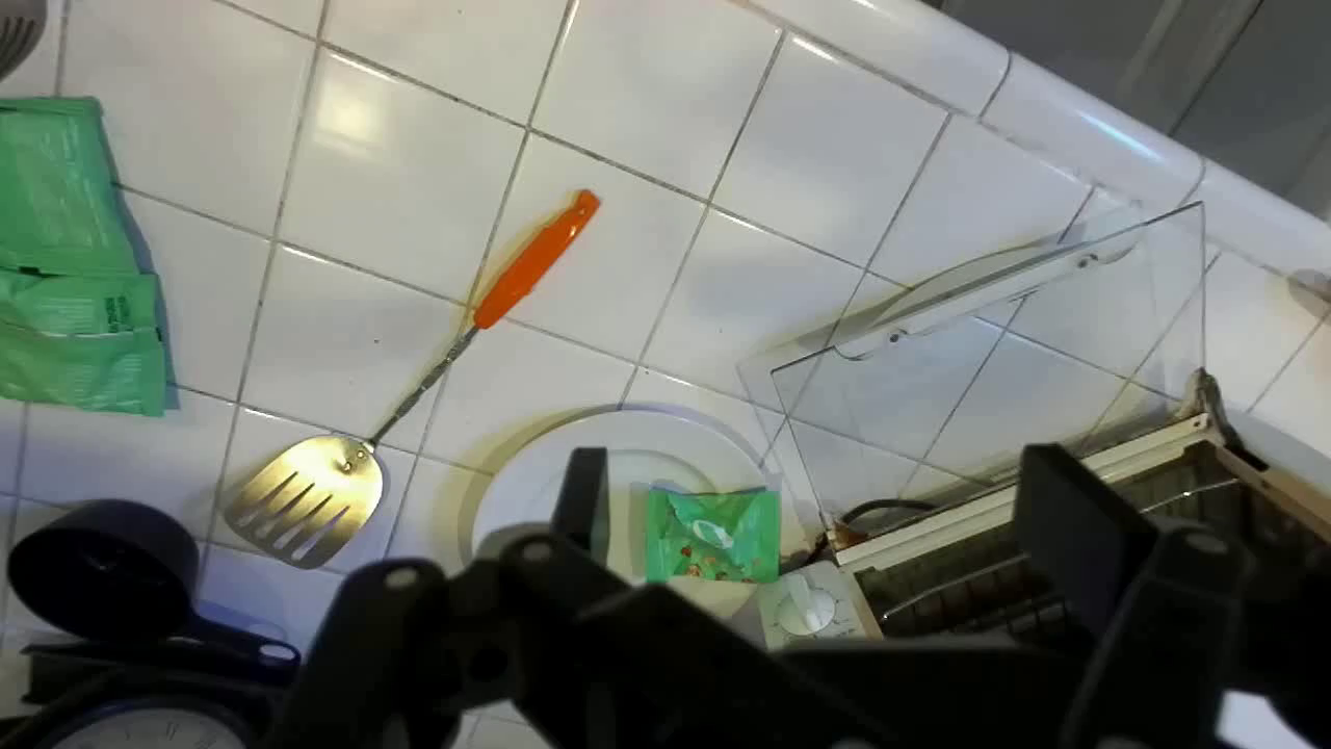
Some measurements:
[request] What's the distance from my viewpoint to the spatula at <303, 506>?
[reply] 510 mm.
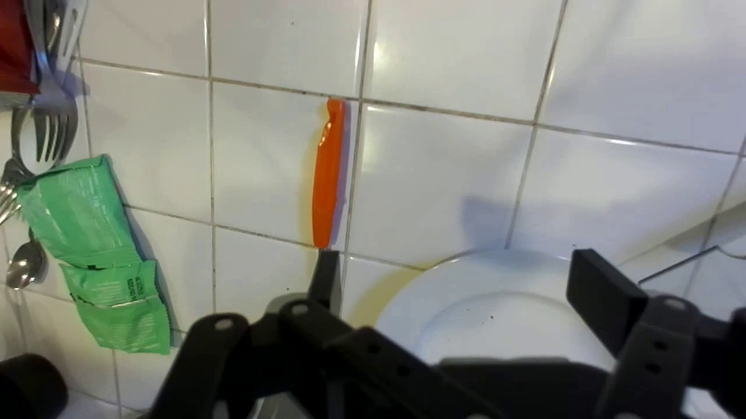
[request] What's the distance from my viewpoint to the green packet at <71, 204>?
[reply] 342 mm.
